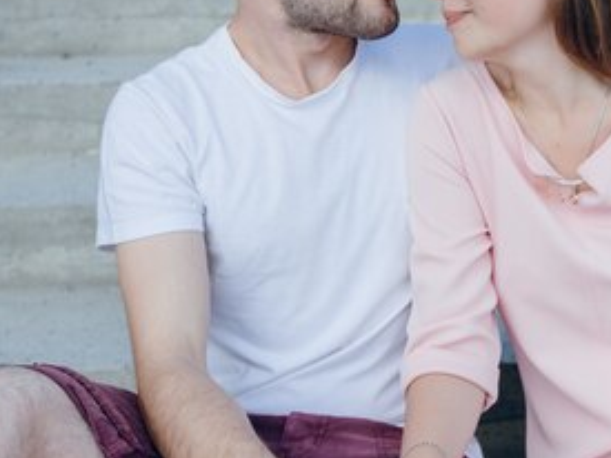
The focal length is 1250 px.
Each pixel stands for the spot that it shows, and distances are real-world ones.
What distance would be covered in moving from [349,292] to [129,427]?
37cm

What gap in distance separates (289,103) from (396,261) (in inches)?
10.8

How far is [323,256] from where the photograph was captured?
5.86ft

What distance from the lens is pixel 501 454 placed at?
2.17m

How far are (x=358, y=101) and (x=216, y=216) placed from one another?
0.90 ft

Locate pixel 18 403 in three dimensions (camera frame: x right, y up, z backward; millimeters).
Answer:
(-335, -205, -1536)

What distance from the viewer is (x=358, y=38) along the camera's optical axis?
1876mm

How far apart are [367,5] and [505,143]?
32 cm

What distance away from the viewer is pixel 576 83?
5.43ft

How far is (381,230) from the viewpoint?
179 cm

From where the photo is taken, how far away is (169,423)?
1578mm

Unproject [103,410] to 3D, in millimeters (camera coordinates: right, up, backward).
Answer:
(-251, -227, -1620)

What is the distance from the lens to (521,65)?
166 centimetres

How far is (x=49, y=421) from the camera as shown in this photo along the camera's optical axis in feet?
5.11

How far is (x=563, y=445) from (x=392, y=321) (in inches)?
11.9

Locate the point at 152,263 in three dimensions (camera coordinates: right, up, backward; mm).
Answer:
(-200, -45, -1688)

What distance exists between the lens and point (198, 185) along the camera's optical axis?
176 cm

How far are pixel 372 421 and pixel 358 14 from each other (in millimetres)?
587
